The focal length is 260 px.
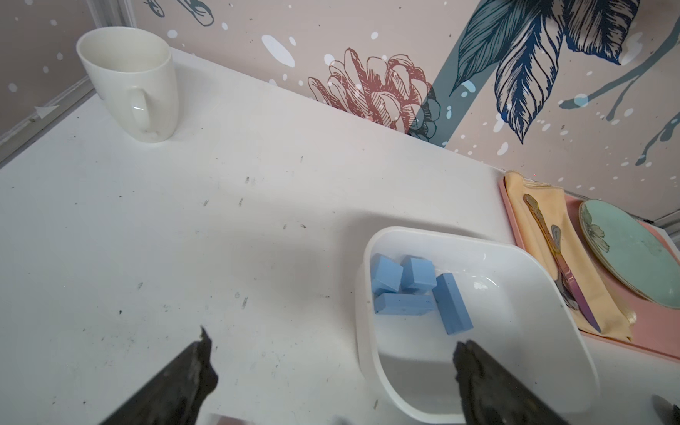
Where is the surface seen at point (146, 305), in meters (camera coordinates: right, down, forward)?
(-0.181, 0.082, 0.238)

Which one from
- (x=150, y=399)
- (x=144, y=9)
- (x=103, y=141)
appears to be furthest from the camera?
(x=144, y=9)

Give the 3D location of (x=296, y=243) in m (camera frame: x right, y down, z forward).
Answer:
(-0.054, 0.035, 0.319)

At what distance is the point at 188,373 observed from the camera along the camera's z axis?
0.268 feet

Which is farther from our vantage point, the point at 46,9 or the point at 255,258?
the point at 46,9

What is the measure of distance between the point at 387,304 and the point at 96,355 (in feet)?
0.858

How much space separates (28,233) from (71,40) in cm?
31.4

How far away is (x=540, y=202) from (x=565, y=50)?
0.780ft

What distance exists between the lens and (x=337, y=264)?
1.052ft

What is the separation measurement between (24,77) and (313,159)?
1.302 feet

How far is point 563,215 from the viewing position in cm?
49.2

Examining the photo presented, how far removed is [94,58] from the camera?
0.843 feet

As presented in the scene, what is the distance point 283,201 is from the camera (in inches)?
13.54

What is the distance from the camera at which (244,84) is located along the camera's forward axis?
1.459ft

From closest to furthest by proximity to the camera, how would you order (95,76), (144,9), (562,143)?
(95,76) < (144,9) < (562,143)

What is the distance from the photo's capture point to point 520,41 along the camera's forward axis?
411 mm

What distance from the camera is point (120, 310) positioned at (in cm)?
23.0

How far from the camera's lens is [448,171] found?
487 millimetres

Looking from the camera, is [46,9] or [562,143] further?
[562,143]

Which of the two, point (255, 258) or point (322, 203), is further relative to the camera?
point (322, 203)

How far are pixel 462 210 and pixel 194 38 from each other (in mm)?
542

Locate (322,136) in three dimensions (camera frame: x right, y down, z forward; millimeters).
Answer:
(-31, -120, 435)

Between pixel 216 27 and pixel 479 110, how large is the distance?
1.620 feet
